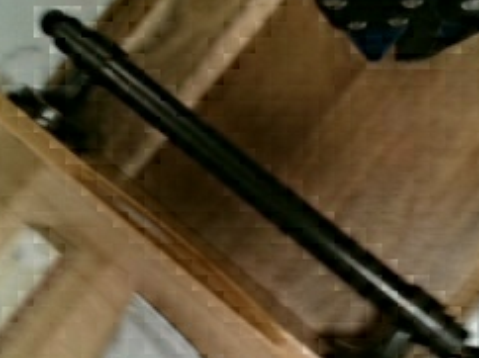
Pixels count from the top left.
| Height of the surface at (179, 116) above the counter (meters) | 0.084 |
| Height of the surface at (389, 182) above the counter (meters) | 0.019 |
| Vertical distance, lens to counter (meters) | 0.409 |
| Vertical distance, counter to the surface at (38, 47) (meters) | 0.000 |
